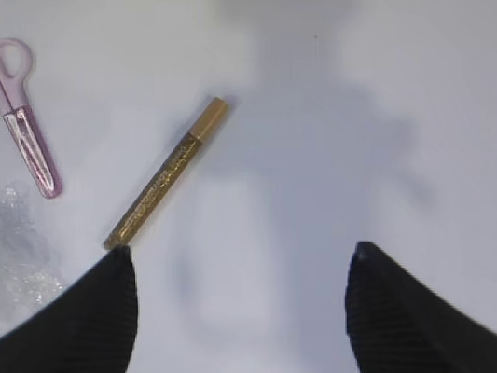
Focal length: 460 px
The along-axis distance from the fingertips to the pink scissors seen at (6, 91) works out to 22.7 cm.
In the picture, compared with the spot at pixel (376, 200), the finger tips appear lower.
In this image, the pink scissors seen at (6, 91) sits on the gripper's left.
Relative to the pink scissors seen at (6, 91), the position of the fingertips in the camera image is lower.
